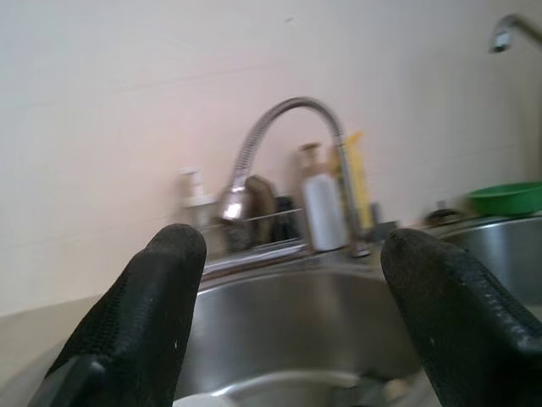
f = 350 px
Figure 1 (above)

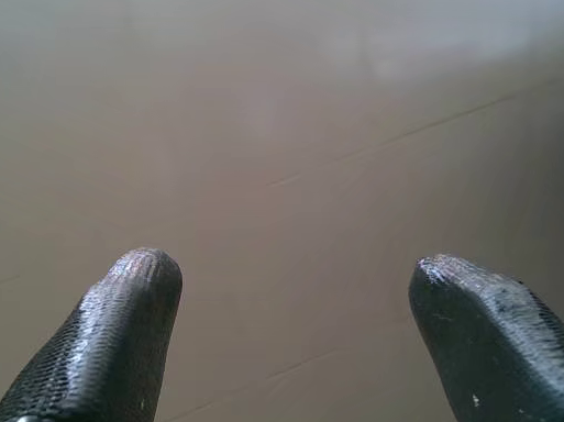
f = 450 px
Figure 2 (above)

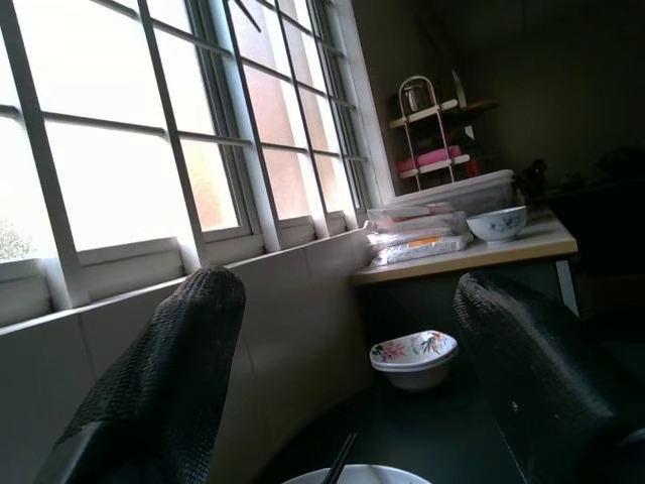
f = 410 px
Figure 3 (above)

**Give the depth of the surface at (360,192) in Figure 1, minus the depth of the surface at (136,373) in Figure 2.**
54.6 cm

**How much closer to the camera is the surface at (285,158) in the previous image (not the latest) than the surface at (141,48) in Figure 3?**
13.7 cm

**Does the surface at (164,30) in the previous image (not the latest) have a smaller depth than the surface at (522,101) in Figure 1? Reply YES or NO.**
YES

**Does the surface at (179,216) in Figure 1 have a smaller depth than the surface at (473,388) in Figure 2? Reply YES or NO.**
NO

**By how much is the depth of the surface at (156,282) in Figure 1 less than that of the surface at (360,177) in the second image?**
40.5 cm

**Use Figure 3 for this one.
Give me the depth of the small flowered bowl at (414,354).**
69.7 cm

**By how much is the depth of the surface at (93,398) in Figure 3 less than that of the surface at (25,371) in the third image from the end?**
29.3 cm

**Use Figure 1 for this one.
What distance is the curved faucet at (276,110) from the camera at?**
46.2 cm

